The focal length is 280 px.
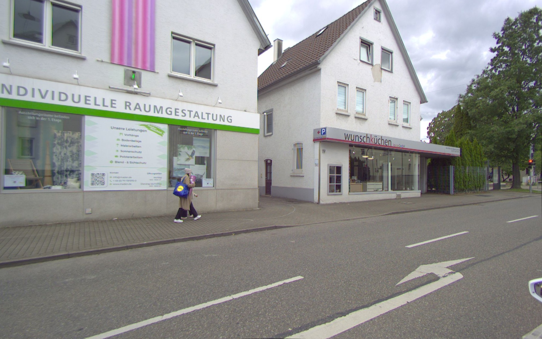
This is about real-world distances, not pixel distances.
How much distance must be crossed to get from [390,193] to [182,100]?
517 inches

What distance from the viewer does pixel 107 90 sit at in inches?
338

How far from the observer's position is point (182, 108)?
388 inches

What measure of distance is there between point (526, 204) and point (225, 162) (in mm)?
14931

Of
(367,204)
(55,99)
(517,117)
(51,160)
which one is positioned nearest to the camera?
(55,99)

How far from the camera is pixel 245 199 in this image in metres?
11.3

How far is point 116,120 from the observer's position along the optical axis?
8.71 metres

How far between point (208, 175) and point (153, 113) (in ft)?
9.27

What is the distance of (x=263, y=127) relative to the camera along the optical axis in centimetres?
1788

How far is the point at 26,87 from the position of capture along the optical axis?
7.50 metres

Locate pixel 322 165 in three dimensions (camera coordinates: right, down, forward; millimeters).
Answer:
(2466, -271, 13786)

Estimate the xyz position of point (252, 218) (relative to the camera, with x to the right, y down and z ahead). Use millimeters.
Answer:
(-653, 1450, 8886)

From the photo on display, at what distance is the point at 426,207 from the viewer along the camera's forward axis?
43.1 ft

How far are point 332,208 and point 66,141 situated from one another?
389 inches

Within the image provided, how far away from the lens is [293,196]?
14988 mm

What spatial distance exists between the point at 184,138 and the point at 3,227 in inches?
434

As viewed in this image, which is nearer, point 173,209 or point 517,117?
point 173,209

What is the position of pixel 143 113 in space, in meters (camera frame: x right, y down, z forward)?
(-4.25, -1.84, 9.14)

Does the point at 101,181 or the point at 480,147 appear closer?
the point at 101,181

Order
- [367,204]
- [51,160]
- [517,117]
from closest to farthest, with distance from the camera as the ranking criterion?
[51,160] < [367,204] < [517,117]

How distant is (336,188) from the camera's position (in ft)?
47.3

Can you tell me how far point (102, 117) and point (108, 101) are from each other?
0.51 m

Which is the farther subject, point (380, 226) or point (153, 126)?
point (153, 126)
